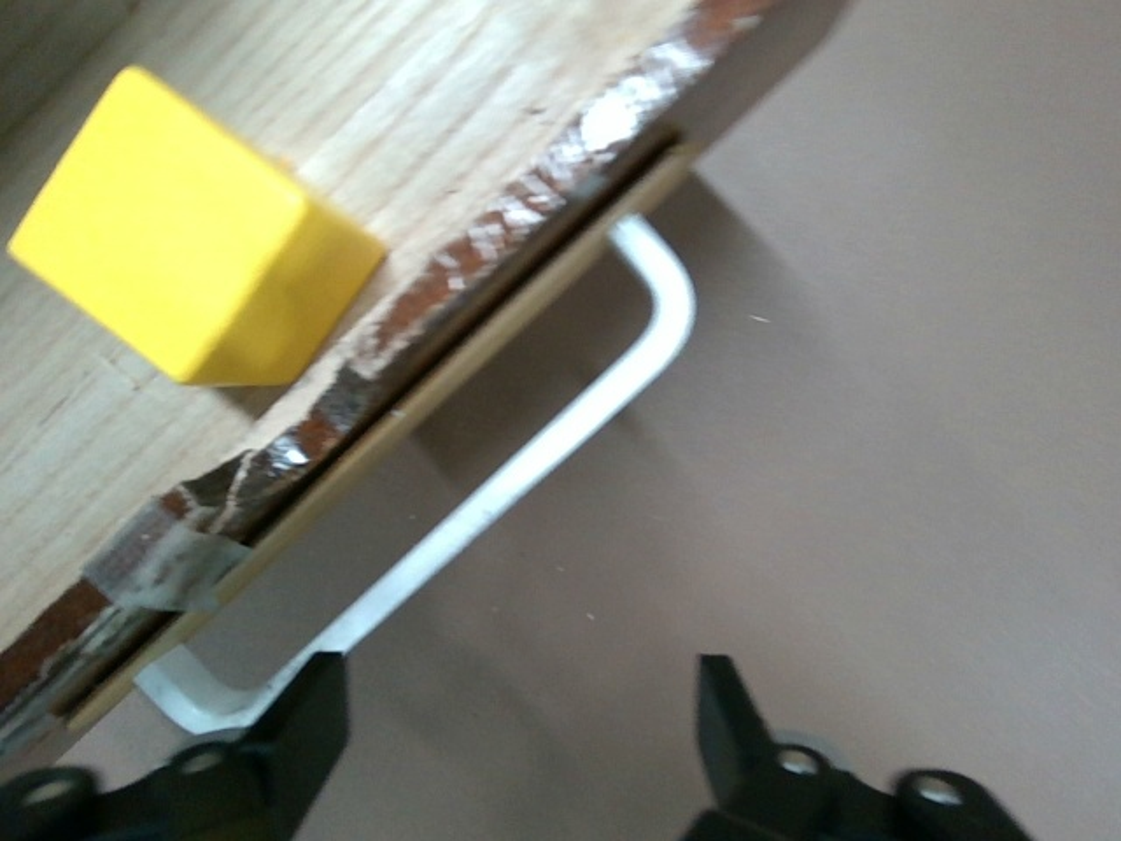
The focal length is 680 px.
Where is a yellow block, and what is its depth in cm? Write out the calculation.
Position in the image: (193, 239)
Edges: (126, 343), (260, 153)
Span in the image = sqrt((260 - 126)^2 + (343 - 153)^2) = 232 px
Physical span ≈ 5.0 cm
Distance = focal length * physical span / span in the image = 680 * 5.0 / 232 = 14.7 cm
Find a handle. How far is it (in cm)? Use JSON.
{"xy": [524, 475], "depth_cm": 16.1}
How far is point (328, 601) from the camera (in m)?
0.322
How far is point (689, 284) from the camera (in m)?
0.298
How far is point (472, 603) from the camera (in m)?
0.315
